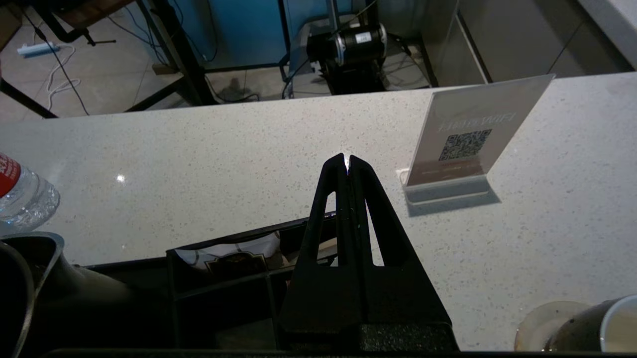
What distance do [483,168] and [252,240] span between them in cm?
28.4

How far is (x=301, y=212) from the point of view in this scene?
1.285 ft

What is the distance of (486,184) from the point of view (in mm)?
399

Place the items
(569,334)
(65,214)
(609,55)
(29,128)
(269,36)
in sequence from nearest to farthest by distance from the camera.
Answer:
(569,334), (65,214), (29,128), (609,55), (269,36)

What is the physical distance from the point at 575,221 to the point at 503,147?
127 mm

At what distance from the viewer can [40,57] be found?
203.5 centimetres

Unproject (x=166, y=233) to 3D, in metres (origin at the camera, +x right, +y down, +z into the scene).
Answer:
(-0.184, 0.060, 0.388)

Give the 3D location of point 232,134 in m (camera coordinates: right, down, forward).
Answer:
(-0.124, -0.069, 0.461)

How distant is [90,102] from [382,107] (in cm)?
197.9

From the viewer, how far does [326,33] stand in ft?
5.060

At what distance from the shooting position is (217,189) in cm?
41.5

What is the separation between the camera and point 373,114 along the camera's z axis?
0.464 metres

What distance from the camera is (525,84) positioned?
0.273 metres

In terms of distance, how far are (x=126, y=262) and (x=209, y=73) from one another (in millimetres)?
1711

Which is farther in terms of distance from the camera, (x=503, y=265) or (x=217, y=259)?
(x=503, y=265)

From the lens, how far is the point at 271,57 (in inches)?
71.09

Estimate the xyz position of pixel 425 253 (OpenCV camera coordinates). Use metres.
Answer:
(0.118, 0.078, 0.358)

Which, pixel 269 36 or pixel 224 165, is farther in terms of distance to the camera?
pixel 269 36

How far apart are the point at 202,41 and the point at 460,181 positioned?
166.8cm

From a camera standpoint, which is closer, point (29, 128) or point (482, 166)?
point (482, 166)

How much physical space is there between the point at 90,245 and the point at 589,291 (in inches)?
22.02

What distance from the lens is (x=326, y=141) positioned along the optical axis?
0.445 meters

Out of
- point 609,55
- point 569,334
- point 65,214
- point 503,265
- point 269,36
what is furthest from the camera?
point 269,36
